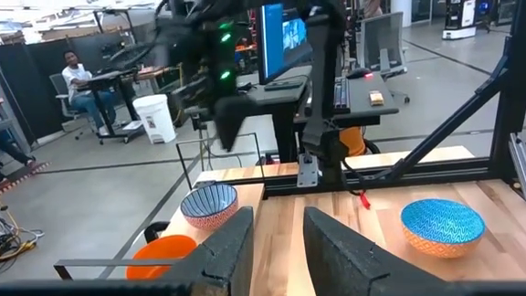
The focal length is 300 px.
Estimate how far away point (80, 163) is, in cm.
406.5
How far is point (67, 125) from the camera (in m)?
5.340
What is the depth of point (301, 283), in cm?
49.9
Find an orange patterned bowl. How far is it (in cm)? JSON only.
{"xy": [443, 224], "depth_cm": 52.2}
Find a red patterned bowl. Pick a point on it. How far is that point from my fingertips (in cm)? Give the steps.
Where the fingertips would meet: pixel (279, 219), depth ≈ 11.0 cm
Red patterned bowl: pixel (209, 205), depth ≈ 61.9 cm
Ahead = object depth - fingertip depth = 61.9 - 11.0 = 50.9 cm
Right of the fingertips ≈ -9.8 cm
Down from the fingertips ≈ 6.0 cm
Straight-line distance = sqrt(ahead^2 + right^2 + down^2) = sqrt(50.9^2 + (-9.8)^2 + 6.0^2) = 52.2 cm
